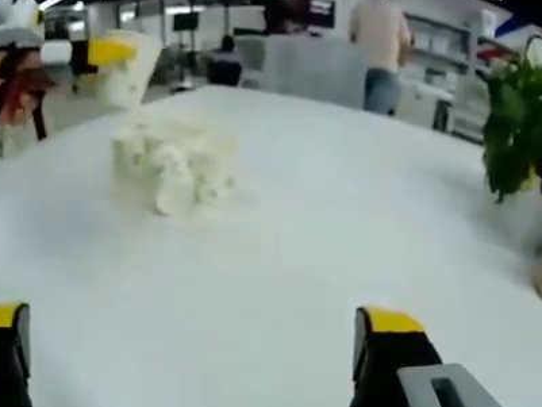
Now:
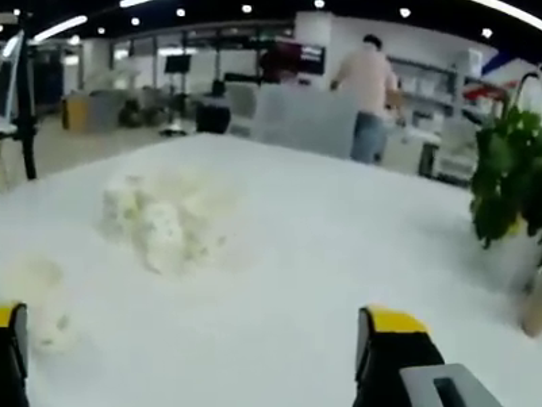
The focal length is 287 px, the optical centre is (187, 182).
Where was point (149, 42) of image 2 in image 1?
[155, 2]
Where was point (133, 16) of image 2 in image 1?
out of view
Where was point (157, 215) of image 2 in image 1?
[165, 158]
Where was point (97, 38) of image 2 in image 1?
[102, 2]
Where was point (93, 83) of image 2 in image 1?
hidden
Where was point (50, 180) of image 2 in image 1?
[60, 138]
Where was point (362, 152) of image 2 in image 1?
[375, 106]
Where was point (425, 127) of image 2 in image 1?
[438, 84]
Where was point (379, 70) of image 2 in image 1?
[392, 21]
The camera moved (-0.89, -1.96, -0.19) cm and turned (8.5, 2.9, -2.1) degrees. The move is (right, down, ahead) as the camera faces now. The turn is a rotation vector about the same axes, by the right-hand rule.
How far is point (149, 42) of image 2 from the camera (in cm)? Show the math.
In image 1: (155, 2)
Lens distortion: too large to triangulate
Depth ≈ 550.2 cm
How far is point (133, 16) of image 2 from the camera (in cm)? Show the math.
In image 1: out of view, so can't triangulate
Depth ≈ 525.1 cm
